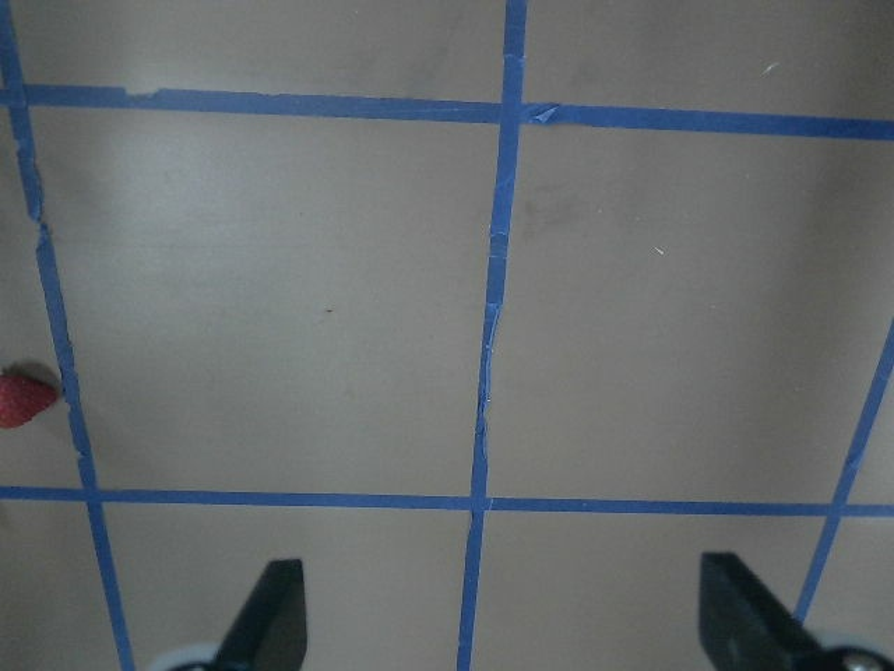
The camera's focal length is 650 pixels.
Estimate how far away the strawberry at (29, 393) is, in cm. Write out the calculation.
Actual span ≈ 2.4 cm
Opposite edges: (29, 378), (29, 421)
Span in the image = 421 - 378 = 43 px
Distance from the camera = focal length * actual span / span in the image = 650 * 2.4 / 43 = 36.3 cm
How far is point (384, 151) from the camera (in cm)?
32.8
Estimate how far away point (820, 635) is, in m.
0.467
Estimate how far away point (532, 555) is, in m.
0.431
